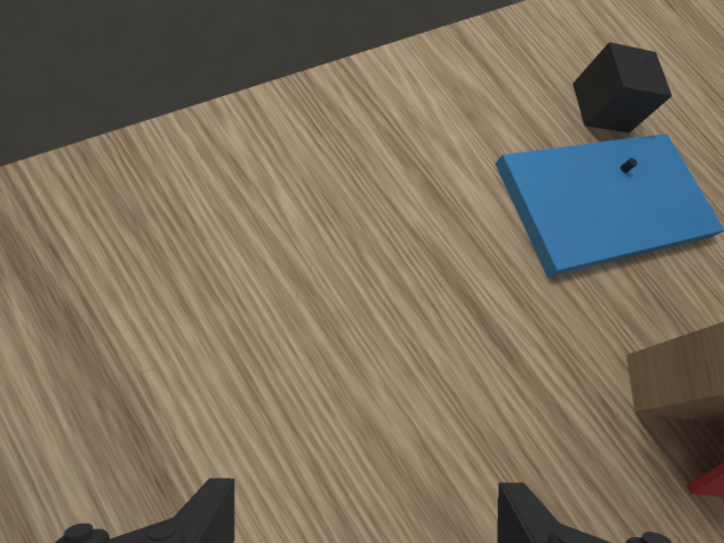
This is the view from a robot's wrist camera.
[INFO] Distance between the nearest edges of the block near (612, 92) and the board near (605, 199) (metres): 0.011 m
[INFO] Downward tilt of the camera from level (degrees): 62°
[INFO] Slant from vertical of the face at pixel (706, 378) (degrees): 0°
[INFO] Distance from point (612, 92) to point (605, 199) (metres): 0.083 m
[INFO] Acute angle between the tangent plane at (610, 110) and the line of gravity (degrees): 0°
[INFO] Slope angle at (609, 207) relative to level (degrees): 0°
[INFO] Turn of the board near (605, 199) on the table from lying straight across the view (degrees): 18°
